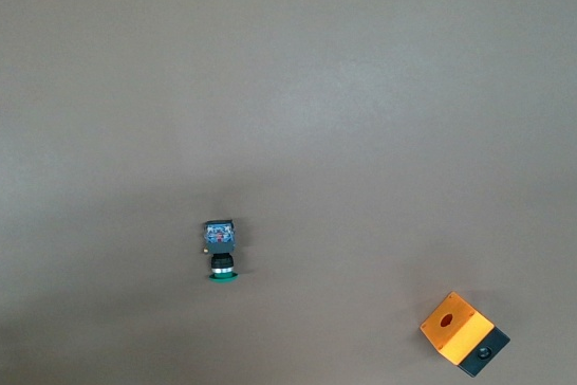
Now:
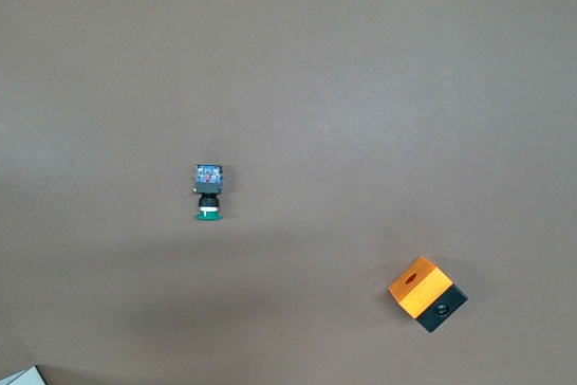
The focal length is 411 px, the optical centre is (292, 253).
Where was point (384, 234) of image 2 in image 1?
[412, 273]
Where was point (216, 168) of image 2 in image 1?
[227, 225]
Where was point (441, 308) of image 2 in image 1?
[482, 351]
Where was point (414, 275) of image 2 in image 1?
[450, 317]
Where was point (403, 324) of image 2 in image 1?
[436, 361]
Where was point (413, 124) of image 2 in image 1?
[437, 155]
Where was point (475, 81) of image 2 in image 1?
[500, 104]
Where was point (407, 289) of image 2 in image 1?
[445, 334]
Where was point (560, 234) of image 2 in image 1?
out of view
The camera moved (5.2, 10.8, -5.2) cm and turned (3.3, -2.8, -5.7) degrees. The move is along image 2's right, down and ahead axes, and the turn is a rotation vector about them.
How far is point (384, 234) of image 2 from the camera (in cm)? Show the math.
Match in image 1: (412, 273)
Lens distortion: small
With the camera's turn undone = (412, 273) rotated by (-3.3, 2.8, 5.7) degrees = (431, 310)
Disparity in y = 310 − 234 = 76 px
Pixels from centre = 310 − 253 = 57 px
Depth = (focal length × move down − pixels from centre × move ahead) / disparity = (411 × 10.8 − 57 × (-5.2)) / 76 = (4438.8 − (-296.4)) / 76 = 4735.2 / 76 = 62.3 cm
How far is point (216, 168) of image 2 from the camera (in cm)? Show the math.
Match in image 1: (227, 225)
Lens distortion: small
With the camera's turn undone = (227, 225) rotated by (-3.3, 2.8, 5.7) degrees = (249, 244)
Disparity in y = 244 − 168 = 76 px
Pixels from centre = 244 − 253 = -9 px
Depth = (focal length × move down − pixels from centre × move ahead) / disparity = (411 × 10.8 − (-9) × (-5.2)) / 76 = (4438.8 − 46.8) / 76 = 4392 / 76 = 57.8 cm
